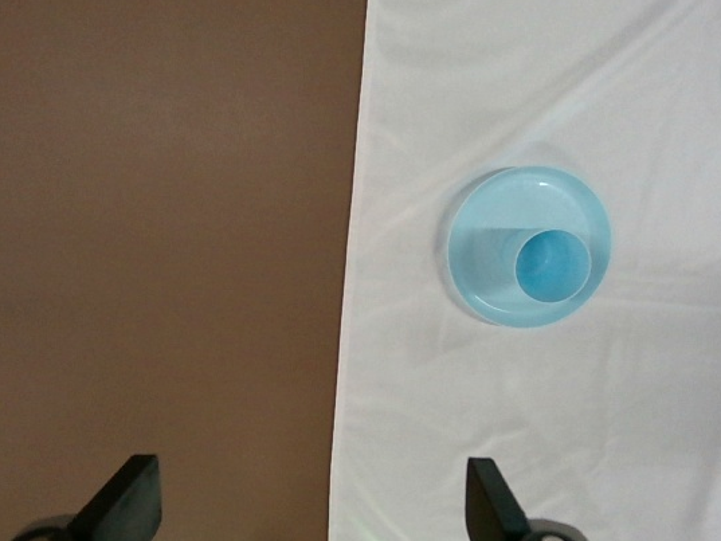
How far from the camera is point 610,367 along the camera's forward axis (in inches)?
24.83

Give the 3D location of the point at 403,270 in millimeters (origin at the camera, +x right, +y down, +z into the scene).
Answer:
(50, 0, 610)

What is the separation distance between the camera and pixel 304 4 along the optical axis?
559 mm

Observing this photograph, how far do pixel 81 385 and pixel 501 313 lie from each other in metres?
0.524

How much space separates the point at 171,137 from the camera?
0.583 metres

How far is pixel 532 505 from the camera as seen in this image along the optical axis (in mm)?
663

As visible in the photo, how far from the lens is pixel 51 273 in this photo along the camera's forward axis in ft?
1.996

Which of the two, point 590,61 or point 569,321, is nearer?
point 590,61

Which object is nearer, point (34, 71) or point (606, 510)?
point (34, 71)

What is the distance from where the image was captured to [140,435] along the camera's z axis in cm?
64.6

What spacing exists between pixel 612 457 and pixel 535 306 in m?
0.227

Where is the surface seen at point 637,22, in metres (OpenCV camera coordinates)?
(0.291, -0.262, 0.563)

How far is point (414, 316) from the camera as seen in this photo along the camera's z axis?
619 millimetres

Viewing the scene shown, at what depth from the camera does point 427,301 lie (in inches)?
24.27

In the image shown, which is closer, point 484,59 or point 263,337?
point 484,59

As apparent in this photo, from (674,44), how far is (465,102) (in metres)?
0.226

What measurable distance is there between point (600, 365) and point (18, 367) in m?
0.718

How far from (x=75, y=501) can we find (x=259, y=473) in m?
0.252

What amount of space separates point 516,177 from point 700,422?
0.385 meters

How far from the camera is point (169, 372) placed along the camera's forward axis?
63.1cm

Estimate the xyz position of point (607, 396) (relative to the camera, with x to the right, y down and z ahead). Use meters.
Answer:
(0.302, 0.155, 0.637)
